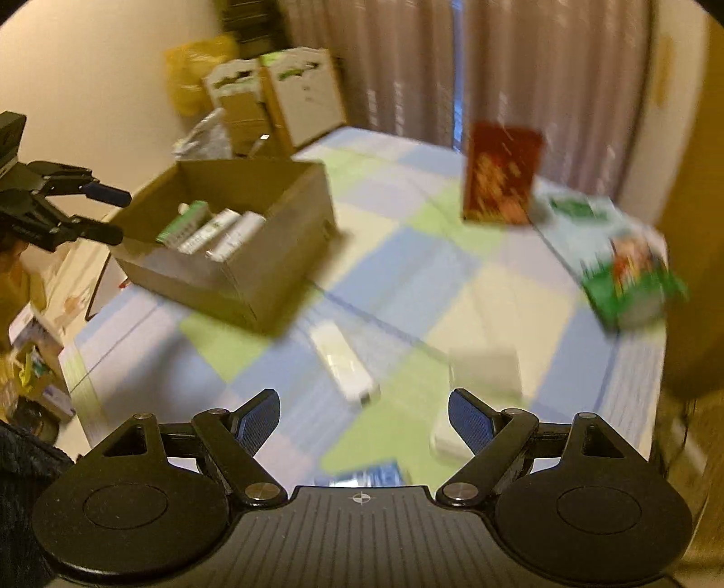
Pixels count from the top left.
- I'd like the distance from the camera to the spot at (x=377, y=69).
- 140.2 centimetres
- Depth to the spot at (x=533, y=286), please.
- 41.4 centimetres
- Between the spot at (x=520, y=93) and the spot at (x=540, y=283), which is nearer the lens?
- the spot at (x=540, y=283)
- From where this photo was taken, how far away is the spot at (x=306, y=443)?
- 32.2 centimetres
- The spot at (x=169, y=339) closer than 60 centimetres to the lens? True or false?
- true
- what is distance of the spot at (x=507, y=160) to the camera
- 40.4 centimetres
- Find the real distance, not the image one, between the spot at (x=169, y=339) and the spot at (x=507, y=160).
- 53.6 centimetres
